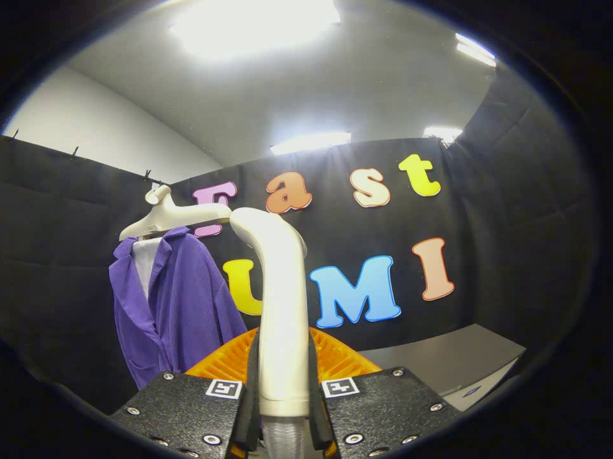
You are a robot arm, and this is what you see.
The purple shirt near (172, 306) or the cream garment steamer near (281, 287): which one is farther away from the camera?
the purple shirt
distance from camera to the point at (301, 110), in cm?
approx. 214.3 cm
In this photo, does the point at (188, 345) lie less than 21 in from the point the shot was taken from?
yes
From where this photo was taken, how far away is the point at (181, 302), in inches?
approx. 12.7 in
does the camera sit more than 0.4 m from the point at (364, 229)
yes
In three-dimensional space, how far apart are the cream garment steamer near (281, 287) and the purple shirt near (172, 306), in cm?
approx. 32.6 cm
